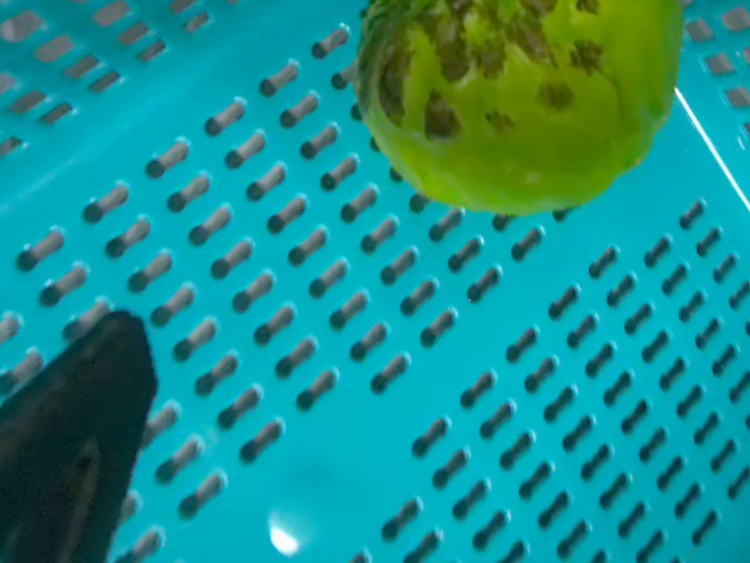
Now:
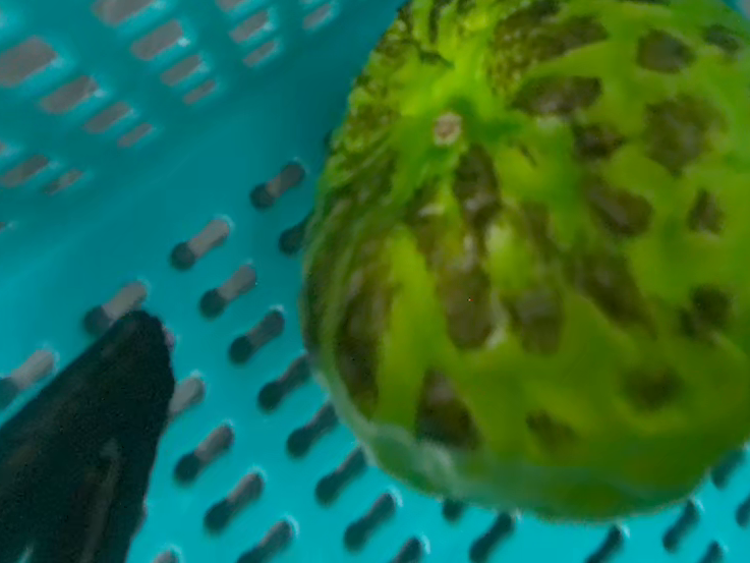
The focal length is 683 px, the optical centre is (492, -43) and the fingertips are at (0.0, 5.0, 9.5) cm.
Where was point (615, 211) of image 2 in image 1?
[535, 2]
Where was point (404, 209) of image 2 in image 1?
[417, 14]
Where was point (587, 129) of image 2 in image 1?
out of view
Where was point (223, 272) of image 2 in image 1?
[295, 98]
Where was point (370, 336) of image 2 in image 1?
[398, 79]
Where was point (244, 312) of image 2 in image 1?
[310, 125]
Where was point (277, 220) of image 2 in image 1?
[329, 66]
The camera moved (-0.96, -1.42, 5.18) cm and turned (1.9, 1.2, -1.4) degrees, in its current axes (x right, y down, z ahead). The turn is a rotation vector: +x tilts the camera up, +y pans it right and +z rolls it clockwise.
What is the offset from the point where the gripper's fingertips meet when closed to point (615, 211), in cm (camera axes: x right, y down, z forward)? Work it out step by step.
Match in image 1: (535, 2)
Lens distortion: small
Corrected for the turn = (535, 2) rotated by (-1.9, -1.2, 1.4) degrees = (519, 26)
Disparity in y = 26 - 211 = -185 px
Pixels from centre = 26 - (-43) = 69 px
Depth = (focal length * move down - pixels from centre * move ahead) / disparity = (683 * (-1.42) - 69 * 5.18) / (-185) = (-969.86 - 357.42) / (-185) = -1327.28 / (-185) = 7.2 cm
Right of the camera ≈ 1.3 cm
Down from the camera ≈ 2.5 cm
From the fingertips = (right, down, depth) - fingertips = (1.3, 2.5, 7.2) - (0.0, 5.0, 9.5) = (1.3, -2.5, -2.3) cm
Between the fingers? no
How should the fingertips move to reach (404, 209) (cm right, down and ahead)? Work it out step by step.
Match in image 1: (417, 14)
Lens distortion: small
Corrected for the turn = (417, 14) rotated by (-1.9, -1.2, 1.4) degrees = (401, 35)
Disparity in y = 35 - 209 = -174 px
Pixels from centre = 35 - (-43) = 78 px
Depth = (focal length * move down - pixels from centre * move ahead) / disparity = (683 * (-1.42) - 78 * 5.18) / (-174) = (-969.86 - 404.04) / (-174) = -1373.9 / (-174) = 7.9 cm
Right of the camera ≈ -1.0 cm
Down from the camera ≈ 2.7 cm
From the fingertips = (right, down, depth) - fingertips = (-1.0, 2.7, 7.9) - (0.0, 5.0, 9.5) = (-1.0, -2.3, -1.6) cm
Between the fingers? no
